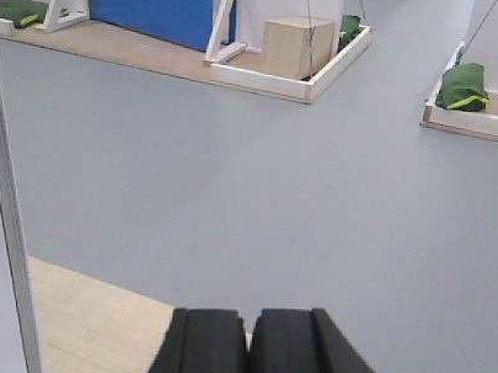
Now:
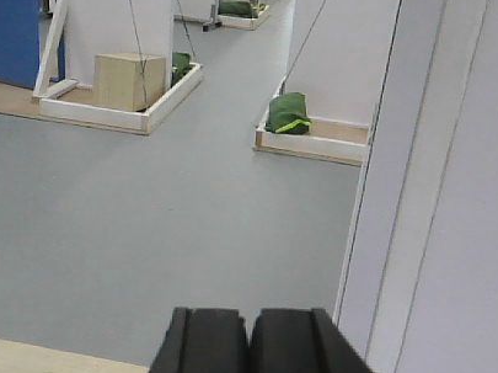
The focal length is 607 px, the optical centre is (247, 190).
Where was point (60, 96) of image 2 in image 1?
[230, 60]
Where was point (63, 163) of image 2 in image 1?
[228, 130]
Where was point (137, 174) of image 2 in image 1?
[298, 146]
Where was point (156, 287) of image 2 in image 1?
[311, 269]
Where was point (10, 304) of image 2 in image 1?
[175, 270]
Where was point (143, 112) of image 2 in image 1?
[307, 81]
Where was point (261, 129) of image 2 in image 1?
[431, 104]
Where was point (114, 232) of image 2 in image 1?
[273, 206]
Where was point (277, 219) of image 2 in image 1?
[441, 206]
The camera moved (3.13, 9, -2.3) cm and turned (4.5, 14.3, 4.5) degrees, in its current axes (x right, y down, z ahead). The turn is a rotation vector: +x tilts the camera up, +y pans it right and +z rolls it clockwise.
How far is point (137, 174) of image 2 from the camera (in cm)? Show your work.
Same point in image 1: (298, 146)
Lens distortion: small
Without the rotation = (298, 146) rotated by (-4.5, -14.3, -4.5) degrees = (144, 196)
Disparity in y = 196 − 174 = 22 px
Pixels from centre = 196 − 190 = 6 px
Depth = (focal length × move down − pixels from centre × move ahead) ÷ disparity = (607 × 9 − 6 × (-2.3)) ÷ 22 = (5463 − (-13.8)) ÷ 22 = 5476.8 ÷ 22 = 248.9 cm
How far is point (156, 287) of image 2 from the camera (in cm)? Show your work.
Same point in image 1: (311, 269)
Lens distortion: small
Without the rotation = (311, 269) rotated by (-4.5, -14.3, -4.5) degrees = (167, 319)
Disparity in y = 319 − 287 = 32 px
Pixels from centre = 319 − 190 = 129 px
Depth = (focal length × move down − pixels from centre × move ahead) ÷ disparity = (607 × 9 − 129 × (-2.3)) ÷ 32 = (5463 − (-296.7)) ÷ 32 = 5759.7 ÷ 32 = 180.0 cm
